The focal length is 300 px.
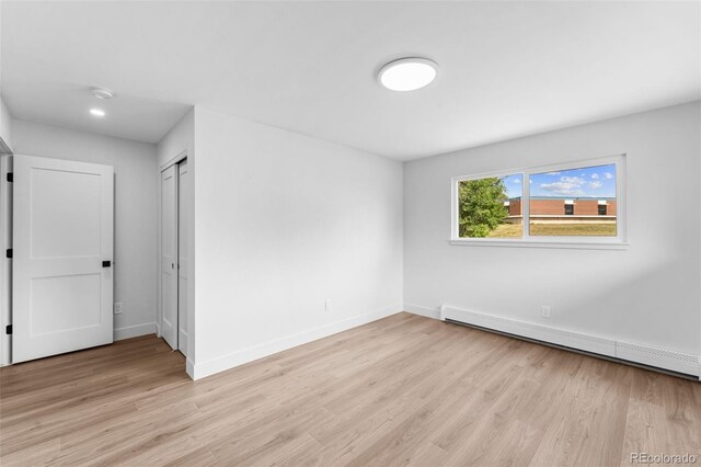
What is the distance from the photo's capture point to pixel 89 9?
1525 mm

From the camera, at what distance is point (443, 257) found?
4391 mm

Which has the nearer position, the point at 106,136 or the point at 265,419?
the point at 265,419

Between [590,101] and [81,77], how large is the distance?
4.14m

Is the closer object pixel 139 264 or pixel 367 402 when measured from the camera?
pixel 367 402

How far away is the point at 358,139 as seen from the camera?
3.77 m

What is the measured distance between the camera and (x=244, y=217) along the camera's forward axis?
9.88ft

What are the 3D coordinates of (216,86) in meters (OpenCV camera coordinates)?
(-1.06, -1.17, 2.35)

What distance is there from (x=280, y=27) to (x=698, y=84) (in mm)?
3220

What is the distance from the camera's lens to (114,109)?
2.77 meters

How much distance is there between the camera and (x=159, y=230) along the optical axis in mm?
3838

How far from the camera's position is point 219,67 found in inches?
82.3

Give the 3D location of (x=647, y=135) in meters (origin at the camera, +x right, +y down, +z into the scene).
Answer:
(2.86, -0.94, 2.85)

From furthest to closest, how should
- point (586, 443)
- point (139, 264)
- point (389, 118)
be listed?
point (139, 264) > point (389, 118) > point (586, 443)

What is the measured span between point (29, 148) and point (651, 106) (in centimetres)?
618

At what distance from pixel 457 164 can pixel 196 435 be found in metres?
4.14

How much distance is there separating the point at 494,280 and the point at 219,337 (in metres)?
3.33

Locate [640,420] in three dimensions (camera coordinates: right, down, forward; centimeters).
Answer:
(201, 130, 206)

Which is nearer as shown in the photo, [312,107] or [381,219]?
[312,107]

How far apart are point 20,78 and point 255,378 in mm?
2975

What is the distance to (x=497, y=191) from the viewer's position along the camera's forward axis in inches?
159

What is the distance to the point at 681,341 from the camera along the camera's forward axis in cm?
268

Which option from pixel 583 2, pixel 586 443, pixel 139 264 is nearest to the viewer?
pixel 583 2
